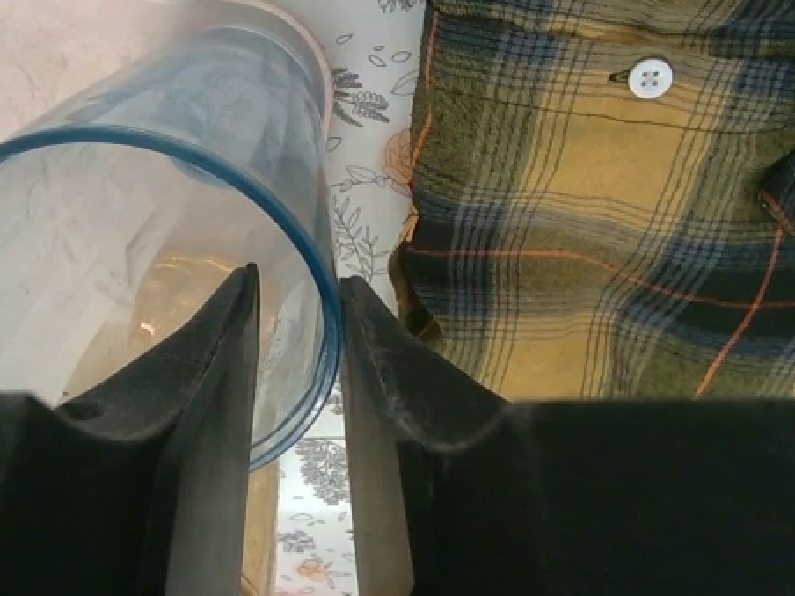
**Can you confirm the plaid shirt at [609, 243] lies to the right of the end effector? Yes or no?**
yes

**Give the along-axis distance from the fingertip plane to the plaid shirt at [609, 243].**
Around 2.4 inches to go.

